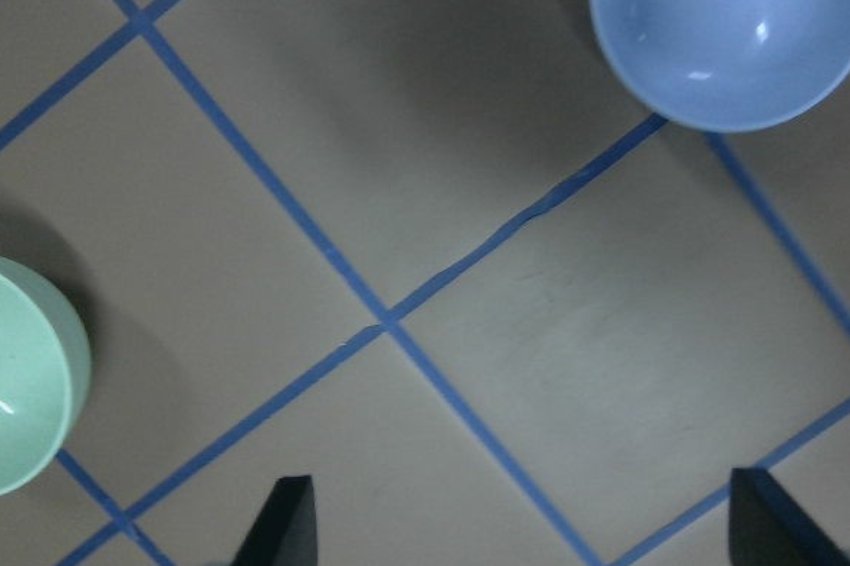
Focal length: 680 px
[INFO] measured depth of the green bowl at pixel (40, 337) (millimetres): 445
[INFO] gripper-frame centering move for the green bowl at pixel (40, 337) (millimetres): left by 294 and down by 36
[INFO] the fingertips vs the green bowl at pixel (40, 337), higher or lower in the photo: lower
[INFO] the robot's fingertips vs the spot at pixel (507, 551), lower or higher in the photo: higher
